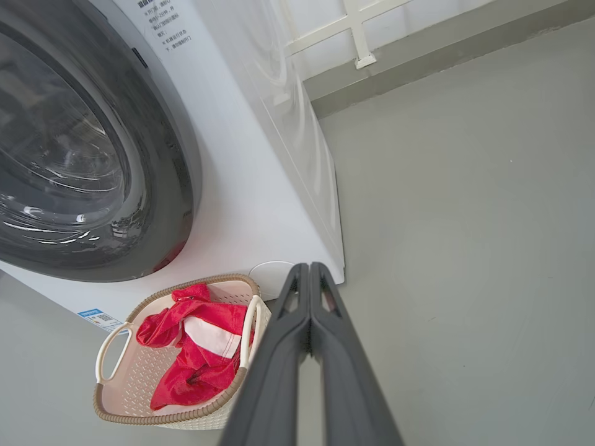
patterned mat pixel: not found
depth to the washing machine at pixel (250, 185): 412 millimeters
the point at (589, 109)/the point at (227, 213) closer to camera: the point at (227, 213)
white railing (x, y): (356, 31)
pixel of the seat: not in the image
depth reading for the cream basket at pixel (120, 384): 508 millimeters
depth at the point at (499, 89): 788 millimeters
